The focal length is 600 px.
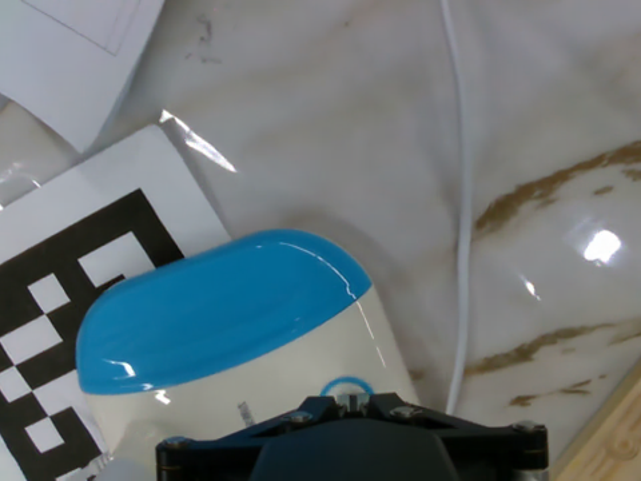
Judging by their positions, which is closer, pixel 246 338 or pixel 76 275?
pixel 246 338

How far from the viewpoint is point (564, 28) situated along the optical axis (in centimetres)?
26.2

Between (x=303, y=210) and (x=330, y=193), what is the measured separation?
0.016 m

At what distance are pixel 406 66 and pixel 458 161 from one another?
5.0 cm

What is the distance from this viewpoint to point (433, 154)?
0.283 meters

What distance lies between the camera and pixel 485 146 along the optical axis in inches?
10.95

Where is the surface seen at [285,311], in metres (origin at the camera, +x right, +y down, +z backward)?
(-0.016, 0.033, -0.283)

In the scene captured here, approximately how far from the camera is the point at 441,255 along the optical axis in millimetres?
291

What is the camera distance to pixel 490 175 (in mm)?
280

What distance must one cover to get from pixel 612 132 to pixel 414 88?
0.092m

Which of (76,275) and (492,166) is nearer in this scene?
(492,166)

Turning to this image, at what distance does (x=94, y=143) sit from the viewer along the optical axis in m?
0.308

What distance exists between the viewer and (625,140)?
0.877 ft

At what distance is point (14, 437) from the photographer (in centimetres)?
35.4

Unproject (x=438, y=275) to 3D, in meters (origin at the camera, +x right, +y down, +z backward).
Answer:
(0.058, 0.017, -0.294)

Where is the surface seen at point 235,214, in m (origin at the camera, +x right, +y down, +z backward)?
(-0.042, -0.013, -0.304)

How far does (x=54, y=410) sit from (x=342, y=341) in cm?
17.7

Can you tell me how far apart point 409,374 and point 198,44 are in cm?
19.1

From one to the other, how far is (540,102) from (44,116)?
0.234 meters

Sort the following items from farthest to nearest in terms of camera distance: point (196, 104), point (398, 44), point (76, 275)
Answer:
point (76, 275)
point (196, 104)
point (398, 44)

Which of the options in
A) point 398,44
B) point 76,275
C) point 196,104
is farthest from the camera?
point 76,275

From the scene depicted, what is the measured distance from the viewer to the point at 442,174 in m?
0.284
